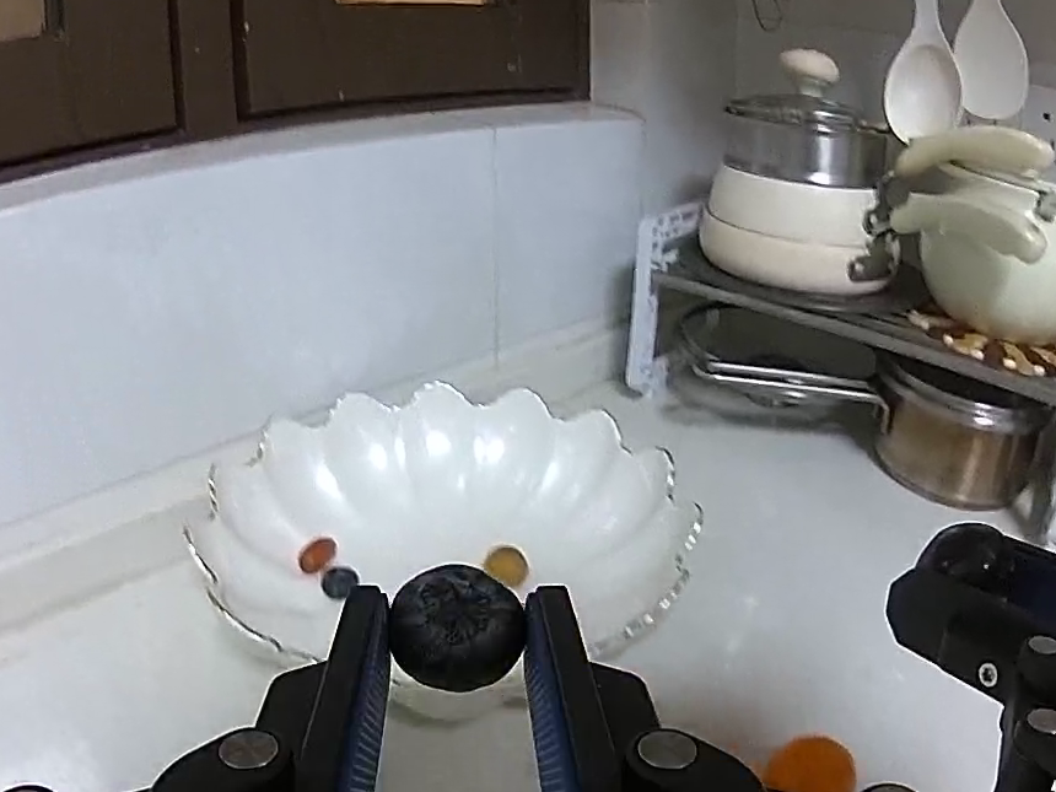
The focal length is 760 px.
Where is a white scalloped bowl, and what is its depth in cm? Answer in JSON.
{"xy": [426, 481], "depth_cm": 52.7}
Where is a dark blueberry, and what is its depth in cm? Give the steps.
Pixel: (453, 620)
Opposite edges: (456, 565), (456, 691)
Apparent size = 691 - 565 = 126 px
Physical size: about 2.1 cm
Distance = focal length * physical size / apparent size = 760 * 2.1 / 126 = 12.7 cm
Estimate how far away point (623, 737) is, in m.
0.081
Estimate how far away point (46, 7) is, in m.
0.374
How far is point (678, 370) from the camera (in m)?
0.717
